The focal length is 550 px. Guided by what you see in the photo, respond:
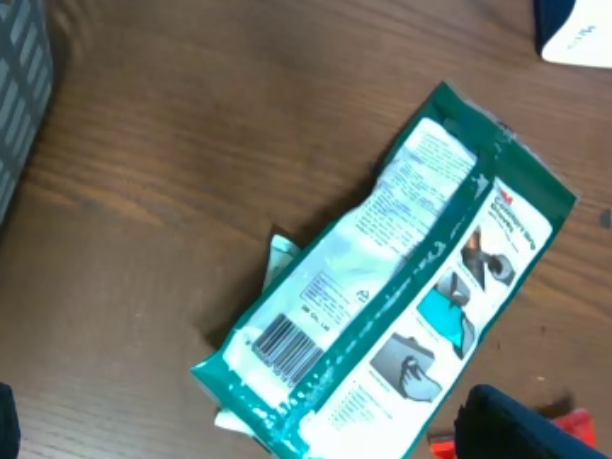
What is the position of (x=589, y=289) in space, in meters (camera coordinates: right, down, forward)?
(0.213, 0.046, 0.450)

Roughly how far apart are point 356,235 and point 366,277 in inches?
1.16

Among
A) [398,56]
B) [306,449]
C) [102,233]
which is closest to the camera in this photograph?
[306,449]

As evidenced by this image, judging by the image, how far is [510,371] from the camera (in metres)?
0.42

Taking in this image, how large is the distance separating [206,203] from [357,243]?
11.1 centimetres

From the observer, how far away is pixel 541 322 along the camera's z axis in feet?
1.43

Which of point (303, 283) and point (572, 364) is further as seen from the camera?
point (572, 364)

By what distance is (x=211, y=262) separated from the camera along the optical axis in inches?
15.22

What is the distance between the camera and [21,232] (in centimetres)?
35.9

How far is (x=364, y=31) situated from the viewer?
1.471 ft

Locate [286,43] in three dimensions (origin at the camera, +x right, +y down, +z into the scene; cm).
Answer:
(-1.6, -14.6, 43.1)

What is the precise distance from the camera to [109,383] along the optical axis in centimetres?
35.7

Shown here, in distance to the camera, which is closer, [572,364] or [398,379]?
[398,379]

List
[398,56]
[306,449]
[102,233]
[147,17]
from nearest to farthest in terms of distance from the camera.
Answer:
[306,449]
[102,233]
[147,17]
[398,56]

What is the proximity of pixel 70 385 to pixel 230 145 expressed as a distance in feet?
0.66

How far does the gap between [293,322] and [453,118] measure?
206 millimetres

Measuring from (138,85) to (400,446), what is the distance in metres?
0.31

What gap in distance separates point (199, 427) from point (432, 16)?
36.7 centimetres

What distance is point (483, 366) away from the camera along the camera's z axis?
420 mm

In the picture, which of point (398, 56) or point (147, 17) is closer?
point (147, 17)

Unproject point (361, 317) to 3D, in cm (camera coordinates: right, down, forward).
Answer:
(3.4, 5.6, 36.1)

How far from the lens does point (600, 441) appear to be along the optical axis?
43.0 cm

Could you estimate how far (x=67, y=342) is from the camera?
355 mm
